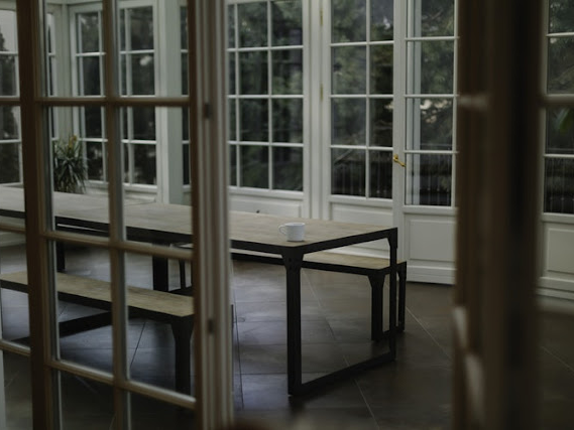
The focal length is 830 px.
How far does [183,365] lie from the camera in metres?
2.74

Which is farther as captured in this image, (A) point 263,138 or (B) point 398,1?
(A) point 263,138

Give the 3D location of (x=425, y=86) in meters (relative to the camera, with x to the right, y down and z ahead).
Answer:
(1.15, -1.07, 6.85)

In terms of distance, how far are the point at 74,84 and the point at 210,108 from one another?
688 millimetres

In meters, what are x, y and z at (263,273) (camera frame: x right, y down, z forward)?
(-0.21, 0.53, 7.46)

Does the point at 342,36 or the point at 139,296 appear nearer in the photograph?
the point at 139,296

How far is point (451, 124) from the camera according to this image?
6.81 meters

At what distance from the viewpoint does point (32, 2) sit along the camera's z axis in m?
2.84

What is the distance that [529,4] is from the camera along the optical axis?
1277 millimetres

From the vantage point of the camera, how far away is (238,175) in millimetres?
8471

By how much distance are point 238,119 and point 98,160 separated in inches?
225

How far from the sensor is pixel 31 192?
294cm

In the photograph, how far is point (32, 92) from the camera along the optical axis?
288 centimetres

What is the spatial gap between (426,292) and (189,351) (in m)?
4.00

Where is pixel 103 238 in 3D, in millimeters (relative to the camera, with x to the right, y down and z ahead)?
(-595, 75, 2689)

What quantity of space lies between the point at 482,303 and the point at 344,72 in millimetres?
6210

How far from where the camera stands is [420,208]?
22.7 feet

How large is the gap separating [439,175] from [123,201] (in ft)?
15.1

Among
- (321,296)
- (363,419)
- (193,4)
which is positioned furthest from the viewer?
(321,296)

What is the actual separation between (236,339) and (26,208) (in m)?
2.57

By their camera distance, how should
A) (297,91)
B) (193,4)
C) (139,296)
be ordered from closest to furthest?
(193,4)
(139,296)
(297,91)

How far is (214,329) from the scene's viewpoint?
2.42 meters

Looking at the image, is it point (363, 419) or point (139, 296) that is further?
point (363, 419)
